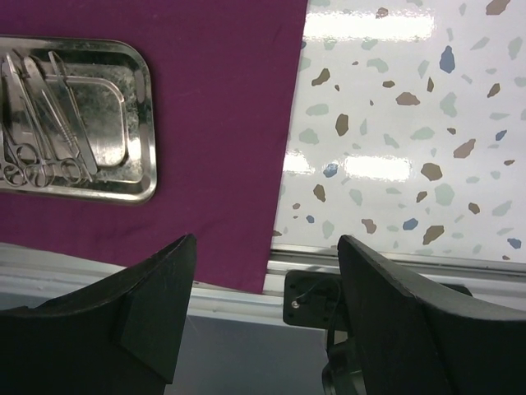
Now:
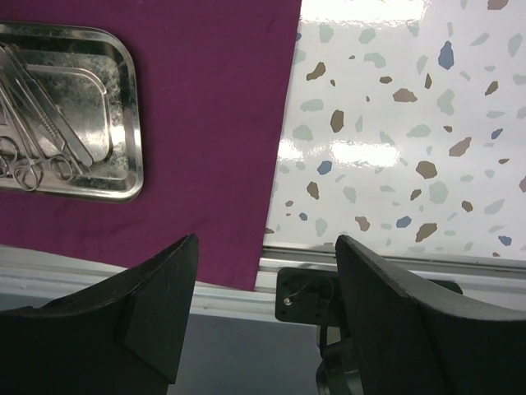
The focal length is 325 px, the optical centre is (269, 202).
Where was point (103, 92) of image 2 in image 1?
[121, 100]
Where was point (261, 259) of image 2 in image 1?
[269, 262]
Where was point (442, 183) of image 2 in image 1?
[448, 185]
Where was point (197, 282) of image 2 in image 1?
[206, 284]
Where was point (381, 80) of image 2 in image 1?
[384, 84]
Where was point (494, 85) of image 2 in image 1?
[496, 88]
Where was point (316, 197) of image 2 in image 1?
[323, 200]
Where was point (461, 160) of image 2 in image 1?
[466, 161]
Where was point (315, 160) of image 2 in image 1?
[321, 163]
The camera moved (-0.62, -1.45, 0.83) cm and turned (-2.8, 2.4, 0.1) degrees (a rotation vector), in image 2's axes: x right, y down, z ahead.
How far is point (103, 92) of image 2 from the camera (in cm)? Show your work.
In image 1: (121, 100)
Lens distortion: small
With the camera's turn undone = (121, 100) rotated by (2.8, -2.4, -0.1) degrees = (101, 80)
Disparity in y = 80 - 92 = -12 px
Pixels from centre = 80 - 202 = -122 px
Depth = (focal length × move down - pixels from centre × move ahead) / disparity = (325 × (-1.45) - (-122) × 0.83) / (-12) = (-471.25 - (-101.26)) / (-12) = -369.99 / (-12) = 30.8 cm
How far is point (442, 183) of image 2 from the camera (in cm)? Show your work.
In image 1: (448, 185)
Lens distortion: small
With the camera's turn undone = (448, 185) rotated by (2.8, -2.4, -0.1) degrees = (431, 169)
Disparity in y = 169 - 183 = -14 px
Pixels from centre = 169 - 202 = -33 px
Depth = (focal length × move down - pixels from centre × move ahead) / disparity = (325 × (-1.45) - (-33) × 0.83) / (-14) = (-471.25 - (-27.39)) / (-14) = -443.86 / (-14) = 31.7 cm
